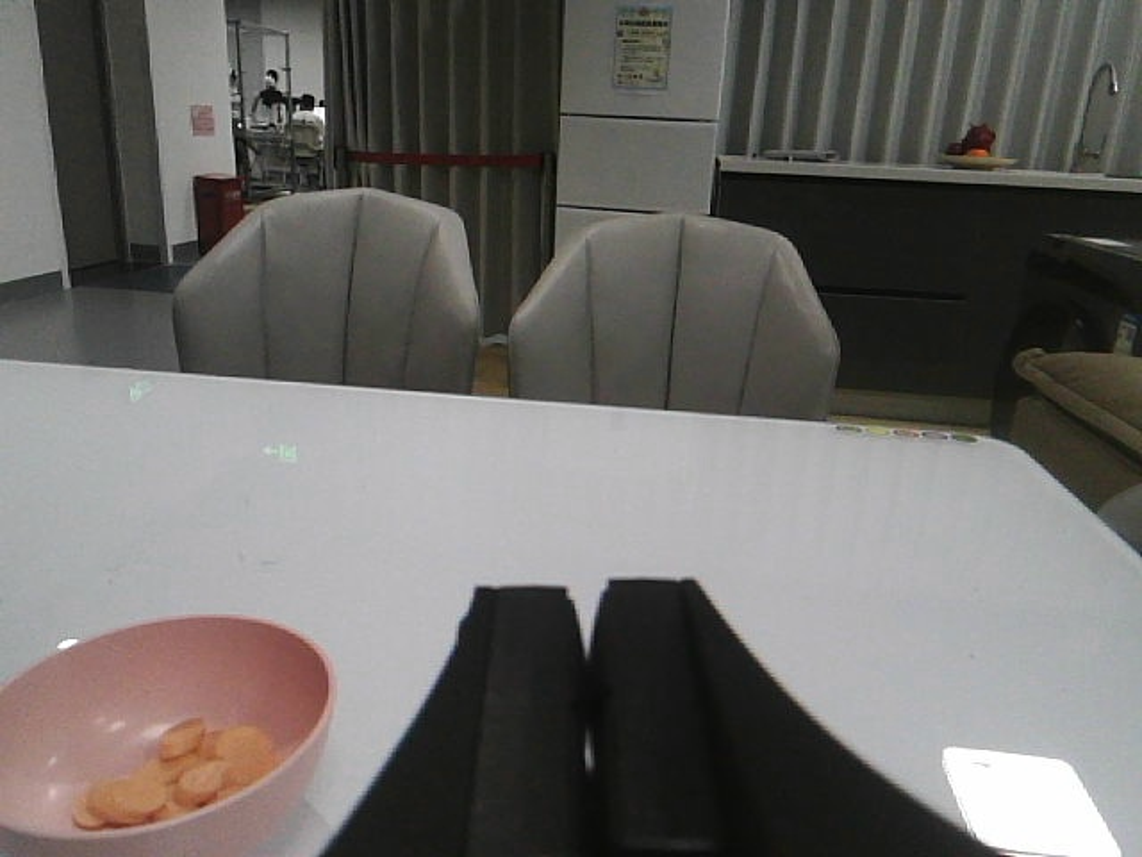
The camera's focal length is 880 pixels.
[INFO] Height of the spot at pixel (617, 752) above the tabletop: 23.1 cm
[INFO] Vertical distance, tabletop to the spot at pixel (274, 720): 2.1 cm
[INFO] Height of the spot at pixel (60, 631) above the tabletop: 0.0 cm
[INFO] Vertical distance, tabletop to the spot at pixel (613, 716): 23.1 cm
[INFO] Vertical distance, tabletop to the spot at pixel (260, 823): 3.5 cm
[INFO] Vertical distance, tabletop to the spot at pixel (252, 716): 1.9 cm
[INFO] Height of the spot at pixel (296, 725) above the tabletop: 2.5 cm
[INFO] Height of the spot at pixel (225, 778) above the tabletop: 1.7 cm
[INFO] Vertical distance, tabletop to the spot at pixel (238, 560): 0.0 cm
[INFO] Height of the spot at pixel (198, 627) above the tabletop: 5.2 cm
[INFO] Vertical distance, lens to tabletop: 28.5 cm
